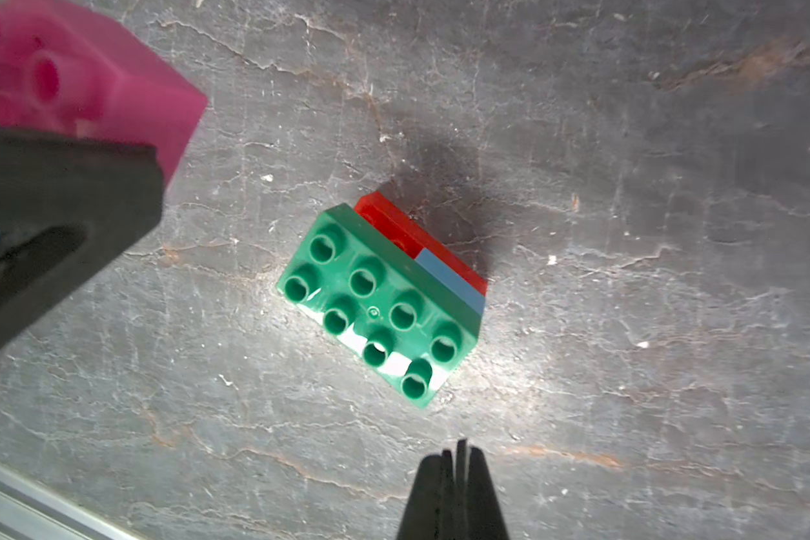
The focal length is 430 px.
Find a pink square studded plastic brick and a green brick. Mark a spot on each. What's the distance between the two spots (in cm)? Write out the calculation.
Pink square studded plastic brick: at (74, 80), depth ≈ 7.4 cm
Green brick: at (354, 281), depth ≈ 13.8 cm
Offset across the image ≈ 5.0 cm
Depth offset = 13.8 − 7.4 = 6.4 cm
Straight-line distance = √(offset across the image² + depth offset²) = √(5.0² + 6.4²) = 8.1 cm
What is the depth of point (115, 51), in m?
0.082
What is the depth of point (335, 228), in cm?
13.9
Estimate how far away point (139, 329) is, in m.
0.225
